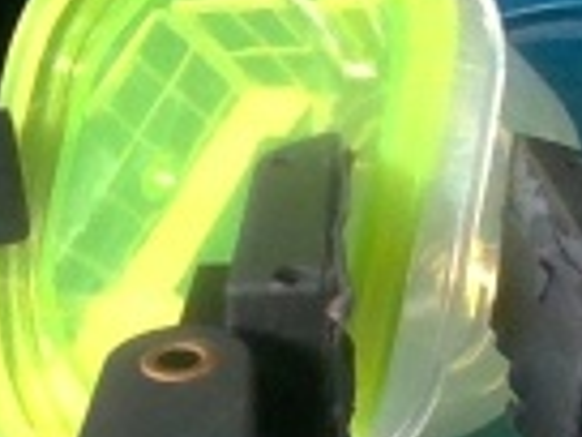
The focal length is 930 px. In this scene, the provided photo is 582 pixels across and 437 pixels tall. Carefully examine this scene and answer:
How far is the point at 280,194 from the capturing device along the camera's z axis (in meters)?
0.09

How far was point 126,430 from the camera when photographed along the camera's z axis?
0.206 ft

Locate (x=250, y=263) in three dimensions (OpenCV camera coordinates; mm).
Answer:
(-3, 4, 78)

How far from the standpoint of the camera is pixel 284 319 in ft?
0.24

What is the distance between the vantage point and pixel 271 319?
0.07m

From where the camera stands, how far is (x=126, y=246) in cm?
16.3

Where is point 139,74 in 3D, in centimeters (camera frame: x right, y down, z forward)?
(-2.7, -2.6, 16.8)

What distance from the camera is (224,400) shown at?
65 millimetres

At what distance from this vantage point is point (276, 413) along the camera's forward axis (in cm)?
7.6

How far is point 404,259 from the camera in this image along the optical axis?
0.10 m

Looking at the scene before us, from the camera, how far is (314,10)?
0.14 meters

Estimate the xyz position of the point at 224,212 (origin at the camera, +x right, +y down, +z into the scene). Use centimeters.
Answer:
(-1.0, -0.1, 15.0)
